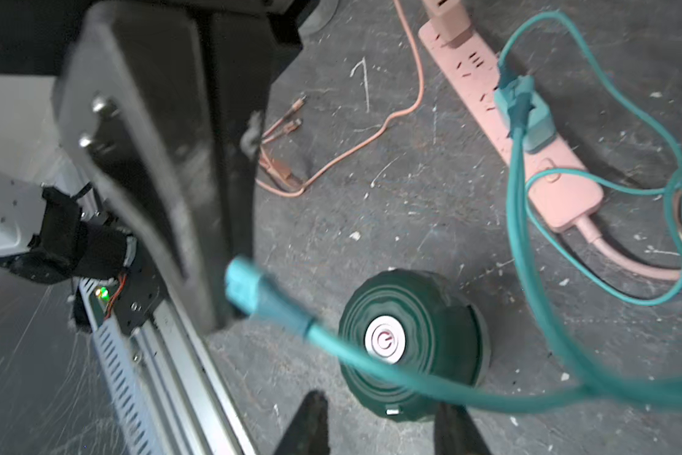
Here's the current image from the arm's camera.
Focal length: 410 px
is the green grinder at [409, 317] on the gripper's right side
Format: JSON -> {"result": true}
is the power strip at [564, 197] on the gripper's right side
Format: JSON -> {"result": true}
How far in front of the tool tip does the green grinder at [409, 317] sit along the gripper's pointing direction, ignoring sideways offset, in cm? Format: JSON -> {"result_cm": 12.0}
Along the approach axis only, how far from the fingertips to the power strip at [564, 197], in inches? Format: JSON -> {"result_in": 8.2}
